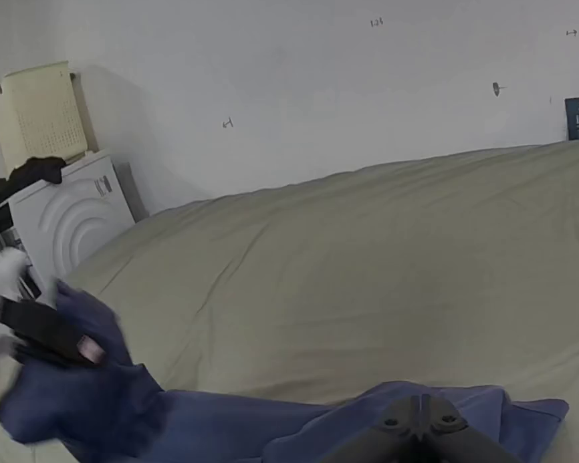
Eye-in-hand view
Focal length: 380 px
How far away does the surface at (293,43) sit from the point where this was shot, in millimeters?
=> Its depth is about 1230 mm.
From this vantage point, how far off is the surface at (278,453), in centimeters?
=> Roughly 28.8 cm from the viewpoint.
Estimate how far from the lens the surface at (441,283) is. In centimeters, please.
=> Its depth is about 48.1 cm.
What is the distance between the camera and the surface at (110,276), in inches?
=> I'd say 41.2 in.
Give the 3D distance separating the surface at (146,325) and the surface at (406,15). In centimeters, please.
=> ~110.6 cm
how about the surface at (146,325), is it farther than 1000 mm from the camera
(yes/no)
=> no
